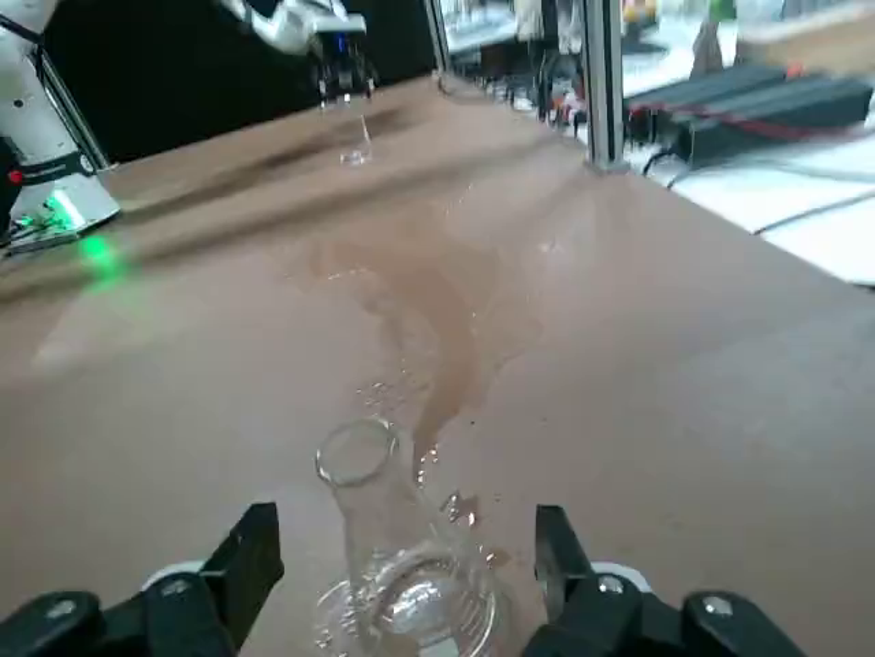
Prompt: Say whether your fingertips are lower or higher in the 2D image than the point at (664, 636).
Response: Higher

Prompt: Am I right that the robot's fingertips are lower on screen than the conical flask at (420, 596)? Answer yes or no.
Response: No

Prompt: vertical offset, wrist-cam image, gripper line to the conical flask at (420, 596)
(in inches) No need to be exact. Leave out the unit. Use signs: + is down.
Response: 5

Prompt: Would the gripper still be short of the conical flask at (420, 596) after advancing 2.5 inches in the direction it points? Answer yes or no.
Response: Yes

